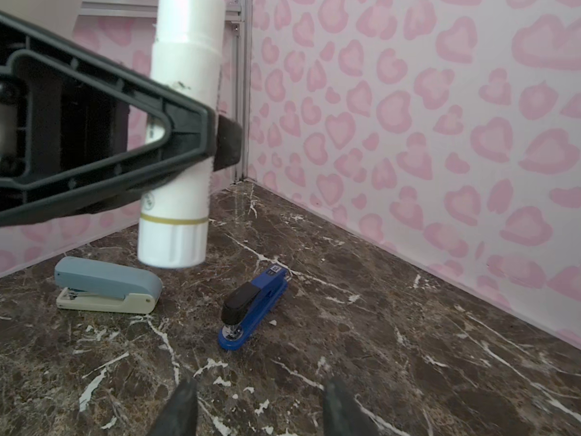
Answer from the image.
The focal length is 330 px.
If the image were flipped top-to-bottom, would the grey stapler at [103, 286] lie to the right or left of the blue stapler at [249, 302]? Left
Is the list [the grey stapler at [103, 286], the blue stapler at [249, 302]] already sorted by image x from smallest to largest, with x growing rightward? Yes
